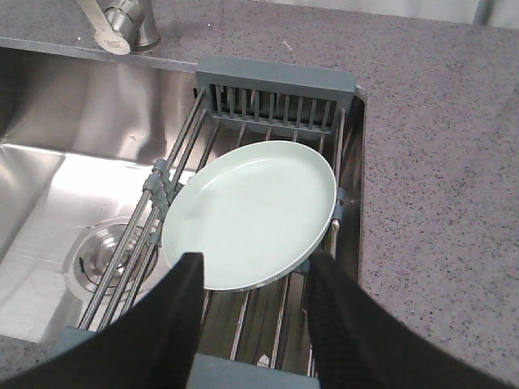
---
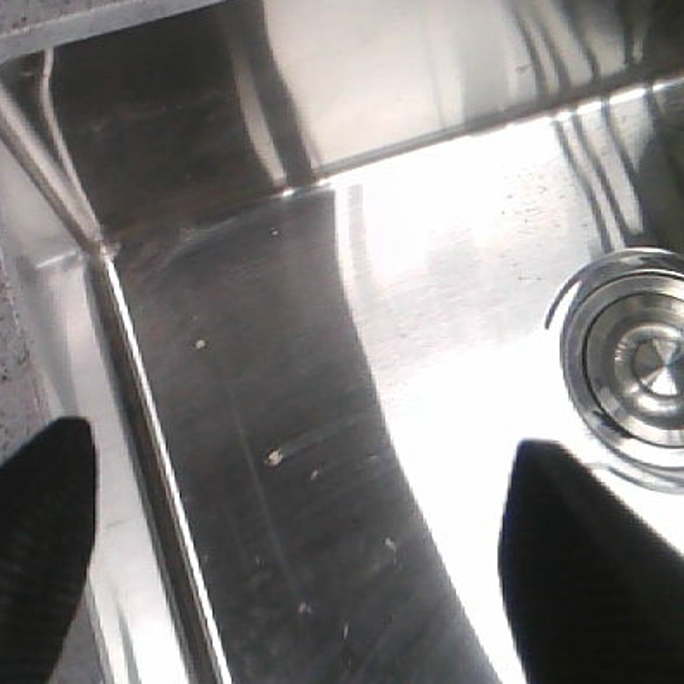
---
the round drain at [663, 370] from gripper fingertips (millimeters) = 405
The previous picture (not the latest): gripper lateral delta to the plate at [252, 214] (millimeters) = 4 to the left
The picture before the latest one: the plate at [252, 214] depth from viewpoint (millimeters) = 381
